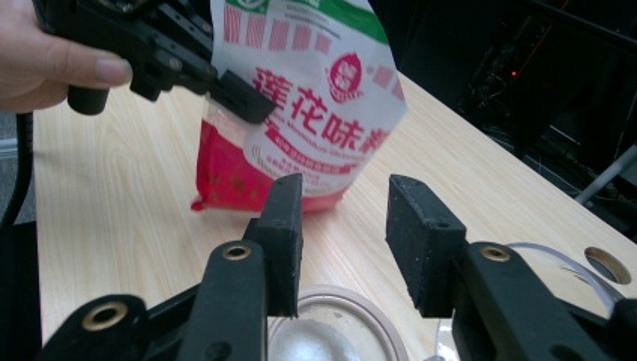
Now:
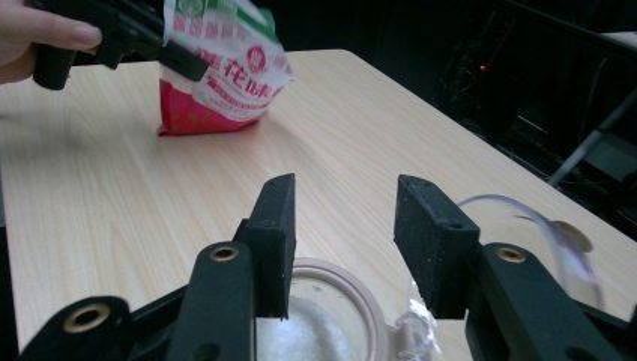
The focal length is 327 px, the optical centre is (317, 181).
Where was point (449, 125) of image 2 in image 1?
[478, 138]
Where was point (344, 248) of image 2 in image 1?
[364, 265]
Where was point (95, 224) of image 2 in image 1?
[120, 228]
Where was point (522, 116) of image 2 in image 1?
[553, 126]
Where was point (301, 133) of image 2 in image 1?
hidden
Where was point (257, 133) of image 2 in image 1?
hidden
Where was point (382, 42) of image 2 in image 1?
[410, 45]
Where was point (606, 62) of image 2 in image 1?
out of view
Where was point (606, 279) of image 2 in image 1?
out of view
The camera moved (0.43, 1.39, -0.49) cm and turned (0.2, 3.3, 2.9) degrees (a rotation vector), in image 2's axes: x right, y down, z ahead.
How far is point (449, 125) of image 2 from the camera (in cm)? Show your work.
Match in image 1: (478, 138)
Lens distortion: small
With the camera's turn undone = (478, 138) rotated by (-0.2, -3.3, -2.9) degrees = (453, 133)
Shift in y = 133 − 125 = 8 px, too small to triangulate
Depth by eye ≈ 55.2 cm
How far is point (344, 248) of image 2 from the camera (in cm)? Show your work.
Match in image 1: (364, 265)
Lens distortion: small
With the camera's turn undone = (364, 265) rotated by (-0.2, -3.3, -2.9) degrees = (349, 264)
Shift in y = 264 − 248 = 16 px
Pixels from centre = 264 − 181 = 83 px
Depth = (focal length × move down − pixels from centre × move ahead) ÷ shift = (327 × 1.39 − 83 × (-0.49)) ÷ 16 = (454.53 − (-40.67)) ÷ 16 = 495.2 ÷ 16 = 30.9 cm
